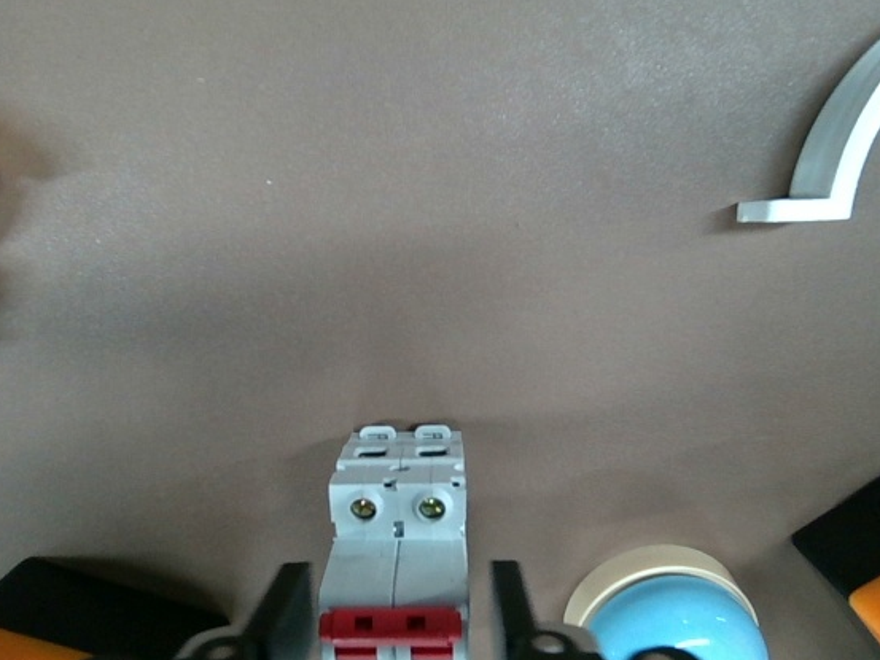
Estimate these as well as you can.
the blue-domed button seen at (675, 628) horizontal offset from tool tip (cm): 8.1 to the right
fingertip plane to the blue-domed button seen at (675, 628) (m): 0.015
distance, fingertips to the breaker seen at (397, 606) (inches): 0.9
